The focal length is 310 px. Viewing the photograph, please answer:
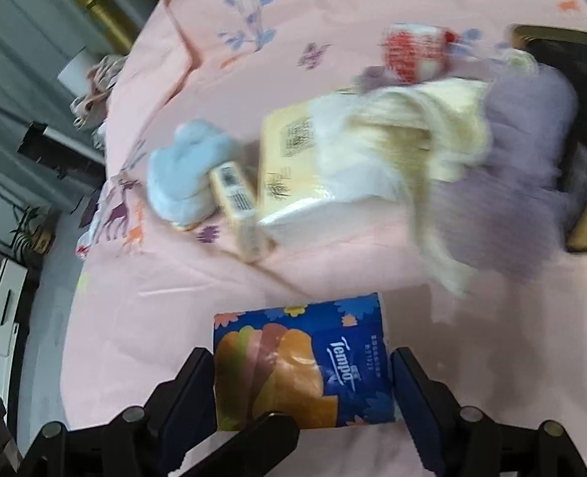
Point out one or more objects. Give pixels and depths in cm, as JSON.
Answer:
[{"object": "small tissue pack", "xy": [239, 207], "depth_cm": 21.0}, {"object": "socks", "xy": [492, 157], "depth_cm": 12.2}, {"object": "tempo tissue pack", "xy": [302, 368], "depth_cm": 10.3}, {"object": "pink sheet", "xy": [552, 373], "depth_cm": 11.1}, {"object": "large tissue pack", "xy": [297, 167], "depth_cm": 19.7}]

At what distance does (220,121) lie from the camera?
0.387 meters

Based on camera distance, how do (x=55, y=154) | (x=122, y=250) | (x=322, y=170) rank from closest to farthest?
1. (x=322, y=170)
2. (x=122, y=250)
3. (x=55, y=154)

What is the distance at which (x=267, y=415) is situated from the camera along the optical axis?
0.290 ft

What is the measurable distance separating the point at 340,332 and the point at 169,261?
23.3cm

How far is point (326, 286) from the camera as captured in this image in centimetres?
20.3

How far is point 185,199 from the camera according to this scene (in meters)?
0.253

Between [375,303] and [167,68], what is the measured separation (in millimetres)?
626

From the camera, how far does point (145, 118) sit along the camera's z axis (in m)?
0.552

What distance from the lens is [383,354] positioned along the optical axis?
10.1 cm

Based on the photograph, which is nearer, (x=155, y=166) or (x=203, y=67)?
(x=155, y=166)

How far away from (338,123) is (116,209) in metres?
0.353

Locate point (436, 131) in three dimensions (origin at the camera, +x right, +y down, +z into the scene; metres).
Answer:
(0.062, -0.049, 0.120)

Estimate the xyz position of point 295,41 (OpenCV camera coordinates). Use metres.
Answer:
(0.001, -0.319, 0.421)

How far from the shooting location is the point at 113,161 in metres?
0.595

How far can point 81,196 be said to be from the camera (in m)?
1.676

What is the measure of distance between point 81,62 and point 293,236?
44.20 inches

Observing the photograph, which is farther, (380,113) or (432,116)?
(380,113)
